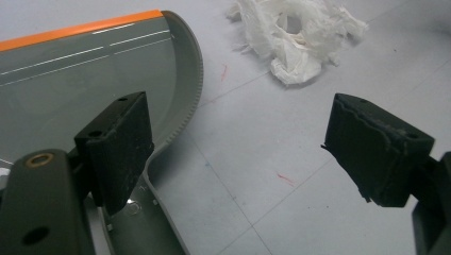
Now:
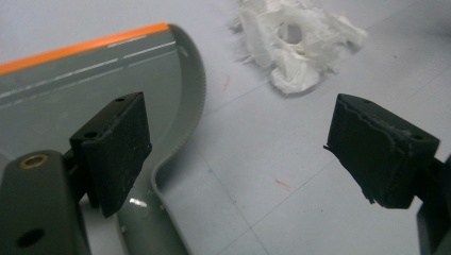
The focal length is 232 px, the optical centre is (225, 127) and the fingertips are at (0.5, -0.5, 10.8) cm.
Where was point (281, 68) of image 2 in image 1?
[281, 58]
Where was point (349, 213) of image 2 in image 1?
[356, 208]
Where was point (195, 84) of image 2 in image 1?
[190, 74]
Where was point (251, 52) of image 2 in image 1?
[250, 41]
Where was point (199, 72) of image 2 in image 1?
[195, 62]
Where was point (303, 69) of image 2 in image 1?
[304, 59]
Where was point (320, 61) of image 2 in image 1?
[322, 51]
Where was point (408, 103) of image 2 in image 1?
[410, 96]
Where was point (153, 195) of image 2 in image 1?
[146, 190]
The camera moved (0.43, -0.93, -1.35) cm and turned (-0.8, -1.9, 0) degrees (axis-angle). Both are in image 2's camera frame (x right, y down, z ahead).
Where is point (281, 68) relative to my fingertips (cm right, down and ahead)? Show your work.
In image 1: (281, 58)
Lens distortion: small
With the camera's turn undone = (281, 58) rotated by (0.8, 1.9, 0) degrees = (289, 54)
Parallax in y = 54 - 68 = -14 px
Pixels from centre = 54 - 127 = -73 px
Depth = (focal length * move down - pixels from centre * move ahead) / parallax = (232 * (-0.93) - (-73) * (-1.35)) / (-14) = (-215.76 - 98.55) / (-14) = -314.31 / (-14) = 22.5 cm
Right of the camera = (x - centre x) * depth / focal length = (281 - 225) * 22.5 / 232 = 5.4 cm
Down from the camera = (y - centre y) * depth / focal length = (68 - 127) * 22.5 / 232 = -5.7 cm
From the fingertips = (right, down, depth) - fingertips = (5.4, -5.7, 22.5) - (0.5, -0.5, 10.8) = (4.9, -5.2, 11.7) cm
If I closed now, would that point be between the fingertips? no
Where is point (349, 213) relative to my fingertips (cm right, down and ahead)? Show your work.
In image 1: (356, 208)
Lens distortion: small
With the camera's turn undone = (356, 208) rotated by (0.8, 1.9, 0) degrees = (366, 206)
Parallax in x = 366 - 349 = 17 px
Pixels from centre = 366 - 225 = 141 px
Depth = (focal length * move right - pixels from centre * move ahead) / parallax = (232 * 0.43 - 141 * (-1.35)) / 17 = (99.76 - (-190.35)) / 17 = 290.11 / 17 = 17.1 cm
Right of the camera = (x - centre x) * depth / focal length = (349 - 225) * 17.1 / 232 = 9.1 cm
Down from the camera = (y - centre y) * depth / focal length = (213 - 127) * 17.1 / 232 = 6.3 cm
From the fingertips = (right, down, depth) - fingertips = (9.1, 6.3, 17.1) - (0.5, -0.5, 10.8) = (8.6, 6.8, 6.3) cm
If I closed now, would that point be between the fingertips? no
